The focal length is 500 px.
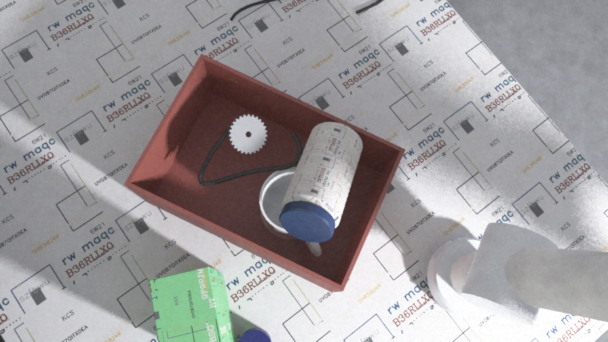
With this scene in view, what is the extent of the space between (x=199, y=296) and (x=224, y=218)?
20.4 cm

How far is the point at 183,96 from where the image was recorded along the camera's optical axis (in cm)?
66.0

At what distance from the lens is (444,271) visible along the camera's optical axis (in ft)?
2.295

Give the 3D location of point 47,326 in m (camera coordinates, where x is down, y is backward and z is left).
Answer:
(0.213, -0.681, 0.352)

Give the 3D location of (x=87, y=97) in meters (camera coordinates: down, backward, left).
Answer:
(-0.113, -0.765, 0.333)

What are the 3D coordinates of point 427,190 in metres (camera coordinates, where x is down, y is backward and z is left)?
(0.030, -0.764, -0.190)

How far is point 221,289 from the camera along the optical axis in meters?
0.642

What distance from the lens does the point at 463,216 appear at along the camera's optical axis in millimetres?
757

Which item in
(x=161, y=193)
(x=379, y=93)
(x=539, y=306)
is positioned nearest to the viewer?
(x=539, y=306)

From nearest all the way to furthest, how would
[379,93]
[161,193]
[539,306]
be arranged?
[539,306] → [161,193] → [379,93]

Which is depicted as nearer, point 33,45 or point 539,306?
point 539,306

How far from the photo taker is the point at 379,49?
81.7 centimetres

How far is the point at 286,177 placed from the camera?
712mm

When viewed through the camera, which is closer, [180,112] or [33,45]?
[180,112]

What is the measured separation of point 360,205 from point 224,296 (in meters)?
0.237

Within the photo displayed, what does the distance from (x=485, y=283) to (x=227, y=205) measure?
14.56 inches

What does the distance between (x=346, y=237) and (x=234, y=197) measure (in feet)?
0.579

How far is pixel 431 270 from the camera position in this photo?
711mm

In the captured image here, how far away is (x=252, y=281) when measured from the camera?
0.713 m

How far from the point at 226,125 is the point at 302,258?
234 mm

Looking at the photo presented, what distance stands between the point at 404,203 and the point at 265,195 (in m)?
0.211

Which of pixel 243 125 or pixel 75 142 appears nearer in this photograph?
pixel 243 125

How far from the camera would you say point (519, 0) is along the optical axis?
1.937m
